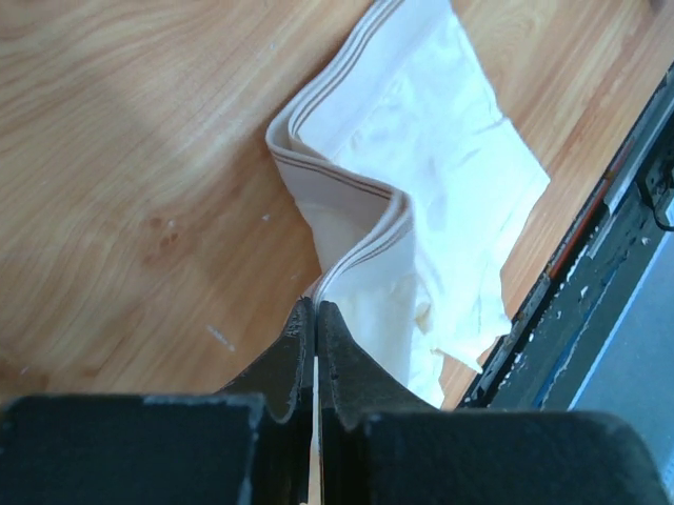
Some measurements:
Could you check if the spot at (256, 43) is closer to the camera than 10 centimeters? Return a boolean.
Answer:
False
Who's closer to the camera, the spot at (570, 33) or the spot at (380, 187)?
Answer:
spot at (380, 187)
How far off is the spot at (304, 25) from whoever took this picture? In cm, please. Leave out the unit.
Answer:
24.4
Between the spot at (16, 116) and the spot at (450, 432), which is nearer the lens?
Answer:
spot at (450, 432)
what depth is the spot at (144, 378) at
In cm, please. Leave out the unit.
Answer:
22.8
How far apart are the spot at (144, 378) and the spot at (16, 116) in real space, point to point? In cm, please. Leave out the unit.
Answer:
13.3
